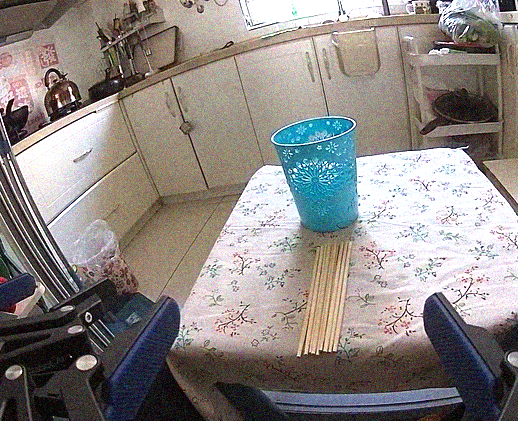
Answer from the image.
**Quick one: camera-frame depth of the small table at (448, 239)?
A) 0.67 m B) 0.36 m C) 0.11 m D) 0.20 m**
B) 0.36 m

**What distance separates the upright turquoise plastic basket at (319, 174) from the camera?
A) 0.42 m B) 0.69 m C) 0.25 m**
A) 0.42 m

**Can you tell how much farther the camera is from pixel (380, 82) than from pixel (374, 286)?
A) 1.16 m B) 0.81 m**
B) 0.81 m

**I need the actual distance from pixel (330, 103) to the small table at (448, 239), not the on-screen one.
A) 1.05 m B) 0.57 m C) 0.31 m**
A) 1.05 m

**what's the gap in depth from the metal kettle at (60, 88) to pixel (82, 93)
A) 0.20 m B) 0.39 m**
B) 0.39 m

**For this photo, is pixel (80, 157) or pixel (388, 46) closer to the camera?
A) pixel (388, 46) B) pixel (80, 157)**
A) pixel (388, 46)

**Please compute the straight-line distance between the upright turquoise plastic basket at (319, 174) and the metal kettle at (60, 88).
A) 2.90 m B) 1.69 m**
B) 1.69 m

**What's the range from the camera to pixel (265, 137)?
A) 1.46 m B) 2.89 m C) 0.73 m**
A) 1.46 m

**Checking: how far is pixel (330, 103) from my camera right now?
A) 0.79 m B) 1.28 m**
B) 1.28 m

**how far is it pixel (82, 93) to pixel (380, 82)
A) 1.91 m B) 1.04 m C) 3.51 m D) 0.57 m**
A) 1.91 m

